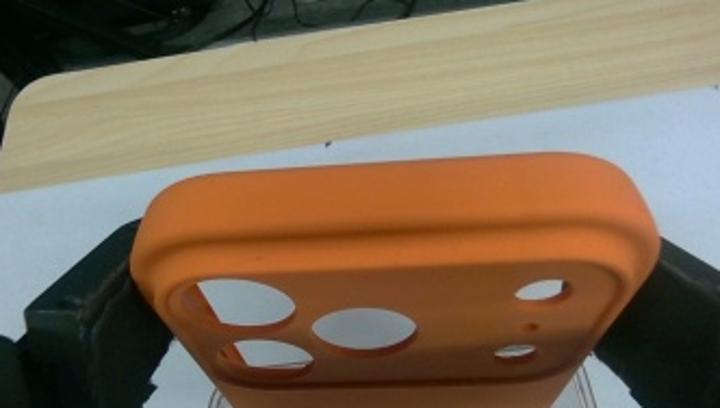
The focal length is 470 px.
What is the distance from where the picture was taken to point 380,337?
20.6cm

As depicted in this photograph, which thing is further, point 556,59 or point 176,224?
point 556,59

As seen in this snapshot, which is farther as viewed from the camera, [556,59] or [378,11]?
[378,11]

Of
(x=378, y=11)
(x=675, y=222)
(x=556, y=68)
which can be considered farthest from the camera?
(x=378, y=11)

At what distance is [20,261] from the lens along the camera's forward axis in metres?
0.226

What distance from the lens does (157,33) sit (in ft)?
3.784

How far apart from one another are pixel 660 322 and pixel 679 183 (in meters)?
0.186

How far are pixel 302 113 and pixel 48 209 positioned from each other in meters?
0.148

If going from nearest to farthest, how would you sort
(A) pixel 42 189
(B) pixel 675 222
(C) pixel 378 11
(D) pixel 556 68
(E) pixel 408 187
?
(E) pixel 408 187
(B) pixel 675 222
(A) pixel 42 189
(D) pixel 556 68
(C) pixel 378 11

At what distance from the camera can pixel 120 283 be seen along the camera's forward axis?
7.0cm

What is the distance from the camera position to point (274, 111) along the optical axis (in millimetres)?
283

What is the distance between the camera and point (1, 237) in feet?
0.759

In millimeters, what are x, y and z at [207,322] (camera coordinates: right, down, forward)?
(-25, 19, 76)

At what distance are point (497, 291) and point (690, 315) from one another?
2.8 centimetres

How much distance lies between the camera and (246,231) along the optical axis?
61 millimetres

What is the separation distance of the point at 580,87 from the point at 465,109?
0.068 meters

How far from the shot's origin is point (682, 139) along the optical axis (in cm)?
23.5

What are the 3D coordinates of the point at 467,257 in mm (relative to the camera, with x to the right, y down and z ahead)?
(13, 7, 60)

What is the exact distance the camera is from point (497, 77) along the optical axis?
0.935 ft

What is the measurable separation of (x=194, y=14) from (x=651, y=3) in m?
1.101

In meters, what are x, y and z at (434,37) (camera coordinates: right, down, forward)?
(0.047, -0.105, 0.300)

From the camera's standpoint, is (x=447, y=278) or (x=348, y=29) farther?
(x=348, y=29)
